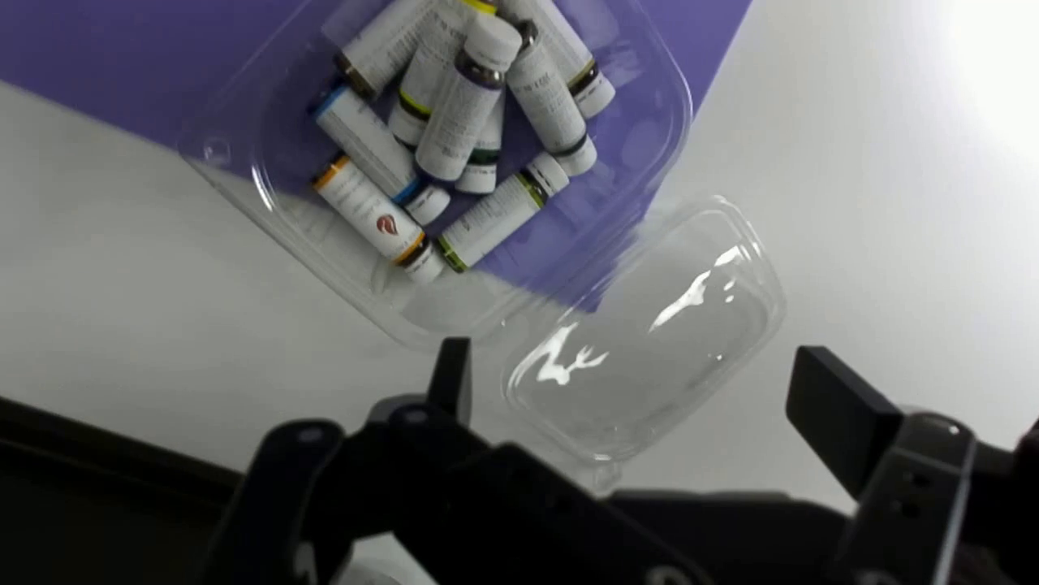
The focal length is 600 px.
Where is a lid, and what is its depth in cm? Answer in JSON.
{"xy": [492, 41], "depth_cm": 24.6}
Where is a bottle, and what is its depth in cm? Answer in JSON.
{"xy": [510, 205], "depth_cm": 31.2}
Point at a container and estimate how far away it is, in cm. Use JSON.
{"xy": [601, 262], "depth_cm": 35.9}
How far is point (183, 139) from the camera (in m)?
0.293
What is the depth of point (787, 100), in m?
0.348
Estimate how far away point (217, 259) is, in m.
0.317
